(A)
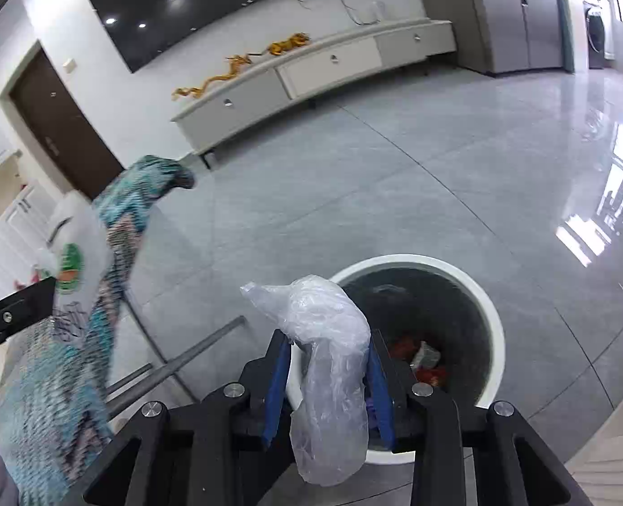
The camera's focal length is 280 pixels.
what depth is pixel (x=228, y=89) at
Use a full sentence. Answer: The camera is separated from pixel (x=228, y=89) by 1265mm.
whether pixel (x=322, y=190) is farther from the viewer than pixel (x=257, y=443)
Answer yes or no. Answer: Yes
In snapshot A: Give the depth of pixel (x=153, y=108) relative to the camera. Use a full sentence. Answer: Pixel (x=153, y=108) sits 1426mm from the camera.
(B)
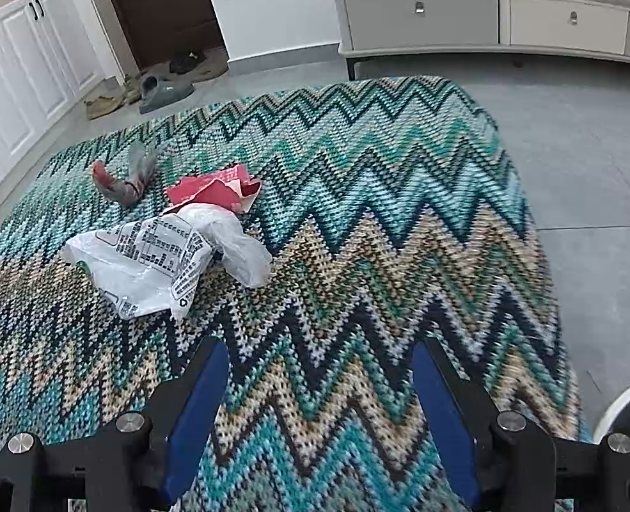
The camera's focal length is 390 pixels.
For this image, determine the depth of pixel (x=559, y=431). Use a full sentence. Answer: Relative to the camera, pixel (x=559, y=431) sits at a depth of 149mm.
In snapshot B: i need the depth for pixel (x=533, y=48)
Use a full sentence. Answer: From where the picture was taken, pixel (x=533, y=48) is about 1225mm away.
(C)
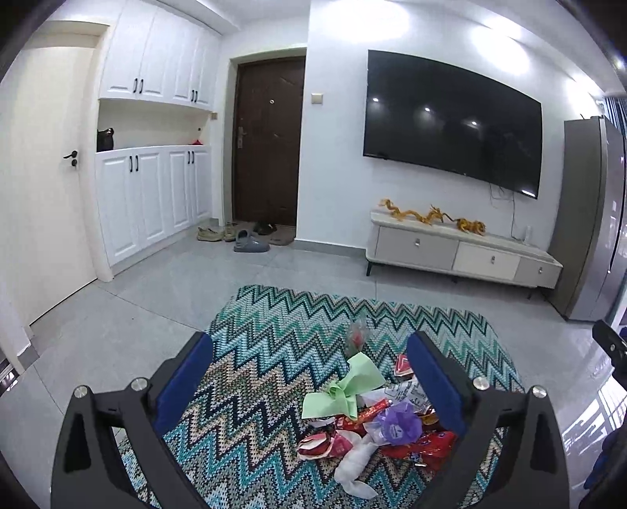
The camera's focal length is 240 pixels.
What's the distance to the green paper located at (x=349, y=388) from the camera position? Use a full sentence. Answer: From the viewpoint of this photo, the green paper located at (x=349, y=388) is 248mm away.
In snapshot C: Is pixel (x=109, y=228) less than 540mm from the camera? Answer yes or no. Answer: No
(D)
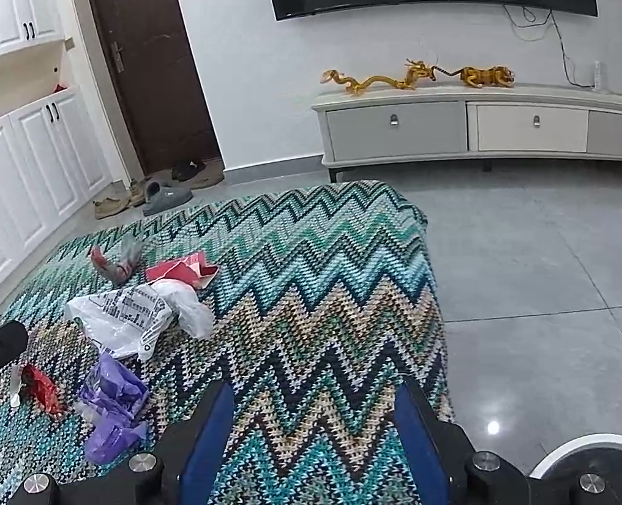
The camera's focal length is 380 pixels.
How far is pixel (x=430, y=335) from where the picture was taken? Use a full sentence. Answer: The distance between the camera and pixel (x=430, y=335) comes out to 263mm.
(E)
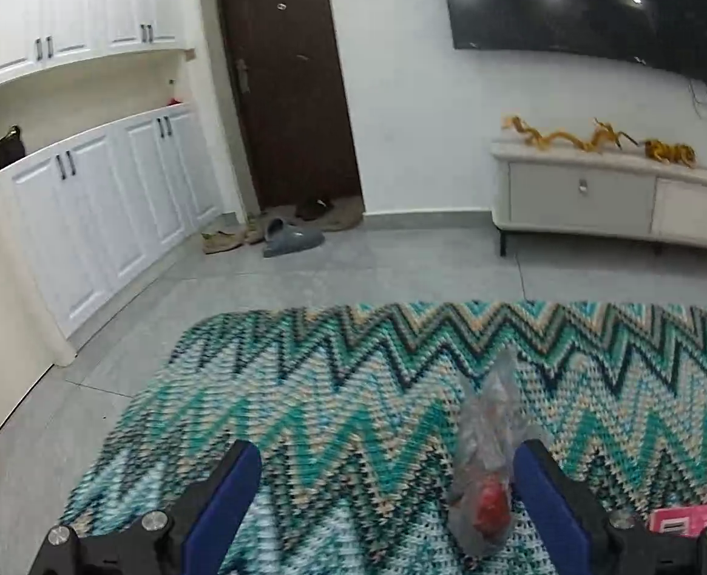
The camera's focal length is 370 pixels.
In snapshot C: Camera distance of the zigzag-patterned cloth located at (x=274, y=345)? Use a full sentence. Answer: The zigzag-patterned cloth located at (x=274, y=345) has a depth from the camera of 371mm.
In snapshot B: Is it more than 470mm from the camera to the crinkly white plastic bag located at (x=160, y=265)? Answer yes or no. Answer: No
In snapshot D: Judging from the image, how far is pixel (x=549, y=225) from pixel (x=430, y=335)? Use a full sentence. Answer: As the crow flies, pixel (x=549, y=225) to pixel (x=430, y=335) is 1208mm.
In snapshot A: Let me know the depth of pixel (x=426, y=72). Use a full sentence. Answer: The distance from the camera to pixel (x=426, y=72) is 1443mm.
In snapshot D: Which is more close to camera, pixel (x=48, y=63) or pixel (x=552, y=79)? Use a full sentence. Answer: Of pixel (x=48, y=63) and pixel (x=552, y=79), the one in front from the camera's view is pixel (x=552, y=79).
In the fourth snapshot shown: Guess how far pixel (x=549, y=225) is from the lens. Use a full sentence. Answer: The distance between the camera and pixel (x=549, y=225) comes out to 1173mm.
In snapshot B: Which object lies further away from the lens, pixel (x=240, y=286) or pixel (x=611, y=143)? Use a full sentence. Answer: Measured from the camera, the farther of pixel (x=240, y=286) and pixel (x=611, y=143) is pixel (x=611, y=143).
